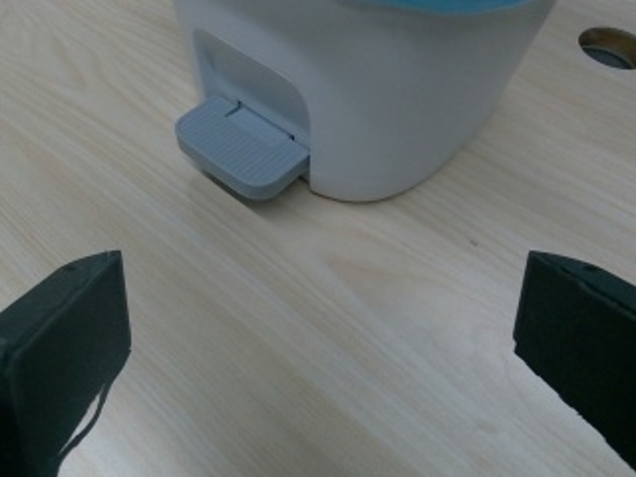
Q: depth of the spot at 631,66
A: 31.6 centimeters.
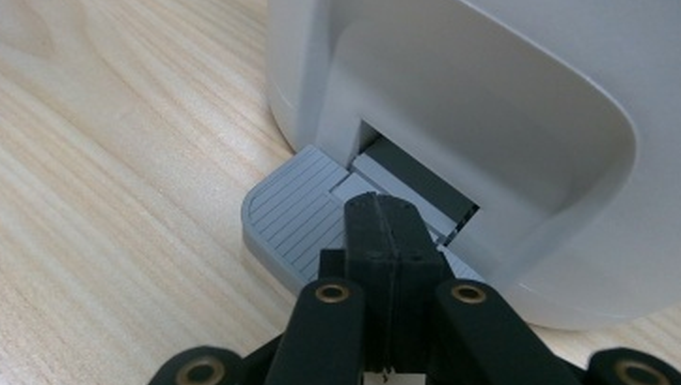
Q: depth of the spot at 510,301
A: 11.0 centimeters.
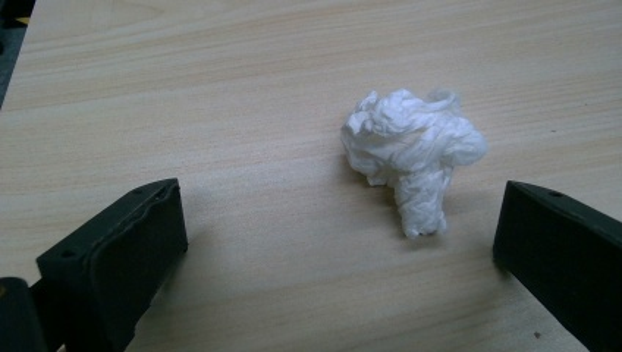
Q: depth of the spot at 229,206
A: 10.0 centimeters.
